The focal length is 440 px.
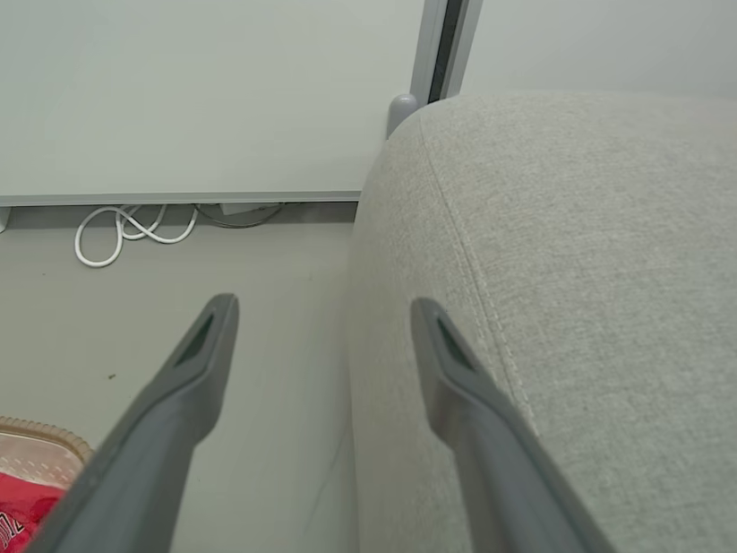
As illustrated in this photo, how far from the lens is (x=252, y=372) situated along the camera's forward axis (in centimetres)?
54.8

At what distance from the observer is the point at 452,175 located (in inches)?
11.17

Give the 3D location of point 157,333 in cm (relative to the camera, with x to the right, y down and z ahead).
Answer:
(-29.1, 7.9, 57.3)

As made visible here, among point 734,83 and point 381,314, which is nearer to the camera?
point 381,314

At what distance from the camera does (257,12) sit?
20.87 inches

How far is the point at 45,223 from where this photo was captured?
0.713m

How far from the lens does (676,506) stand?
5.18 inches

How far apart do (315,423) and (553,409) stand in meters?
0.391

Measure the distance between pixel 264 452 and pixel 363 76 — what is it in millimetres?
501

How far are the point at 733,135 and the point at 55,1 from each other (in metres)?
0.680

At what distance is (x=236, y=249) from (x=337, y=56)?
0.332m

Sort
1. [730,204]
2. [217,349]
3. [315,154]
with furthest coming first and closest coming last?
[315,154], [730,204], [217,349]

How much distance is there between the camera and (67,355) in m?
0.531

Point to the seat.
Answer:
[653, 282]

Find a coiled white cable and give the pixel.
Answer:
(116, 237)

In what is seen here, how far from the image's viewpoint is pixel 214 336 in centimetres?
8.8

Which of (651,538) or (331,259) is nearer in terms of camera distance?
(651,538)

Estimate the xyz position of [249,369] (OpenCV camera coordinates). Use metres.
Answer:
(-0.155, 0.120, 0.551)

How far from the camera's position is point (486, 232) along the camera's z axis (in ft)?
0.771
